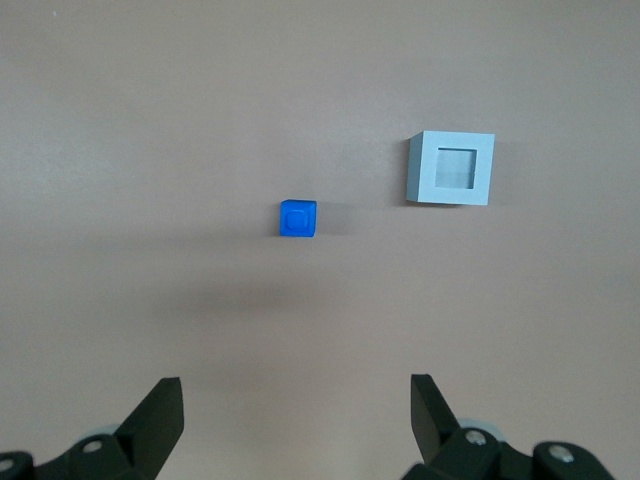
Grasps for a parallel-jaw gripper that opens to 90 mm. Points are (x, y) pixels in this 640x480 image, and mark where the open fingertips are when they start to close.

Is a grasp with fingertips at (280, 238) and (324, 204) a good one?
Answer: Yes

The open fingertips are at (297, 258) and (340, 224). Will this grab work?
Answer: No

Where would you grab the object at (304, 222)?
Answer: [[274, 217], [323, 218]]

